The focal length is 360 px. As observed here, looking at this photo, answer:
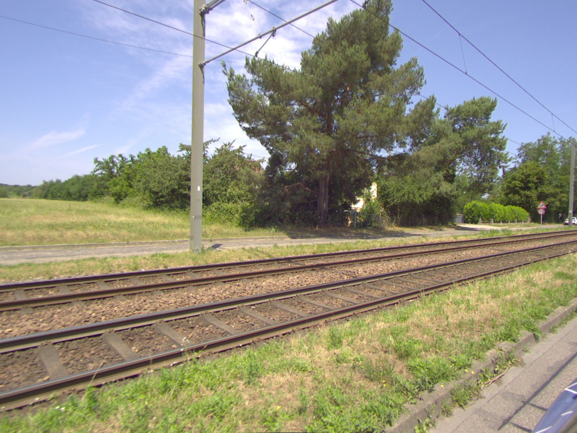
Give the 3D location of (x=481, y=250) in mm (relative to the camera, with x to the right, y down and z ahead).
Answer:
(8528, 1470, 15856)

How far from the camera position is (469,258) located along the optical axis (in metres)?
13.8

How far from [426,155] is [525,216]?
42660mm

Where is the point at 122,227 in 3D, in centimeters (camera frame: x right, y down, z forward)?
(-841, 56, 1818)

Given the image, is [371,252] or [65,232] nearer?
[371,252]

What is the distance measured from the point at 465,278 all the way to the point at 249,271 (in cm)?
568

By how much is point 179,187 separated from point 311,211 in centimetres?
1676

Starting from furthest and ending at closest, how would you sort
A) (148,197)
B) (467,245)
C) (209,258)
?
(148,197), (467,245), (209,258)

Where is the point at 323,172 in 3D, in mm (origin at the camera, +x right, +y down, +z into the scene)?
(2013, -2458, 20703)

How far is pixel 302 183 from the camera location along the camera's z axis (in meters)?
26.5

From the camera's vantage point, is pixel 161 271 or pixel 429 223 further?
pixel 429 223

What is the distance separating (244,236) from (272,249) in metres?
6.76

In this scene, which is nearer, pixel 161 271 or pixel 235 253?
pixel 161 271

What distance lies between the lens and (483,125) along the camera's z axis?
118ft

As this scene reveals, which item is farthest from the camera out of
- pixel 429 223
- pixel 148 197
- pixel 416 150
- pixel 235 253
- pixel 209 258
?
pixel 148 197

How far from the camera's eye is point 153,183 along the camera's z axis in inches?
1572

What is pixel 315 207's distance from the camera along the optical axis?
26365mm

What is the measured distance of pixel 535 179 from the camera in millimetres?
58156

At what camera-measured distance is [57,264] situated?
9.04m

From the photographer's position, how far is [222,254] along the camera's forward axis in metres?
11.9

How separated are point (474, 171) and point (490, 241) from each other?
14.6 meters

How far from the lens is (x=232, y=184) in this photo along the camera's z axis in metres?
34.2

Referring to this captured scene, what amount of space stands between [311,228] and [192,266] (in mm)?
15726
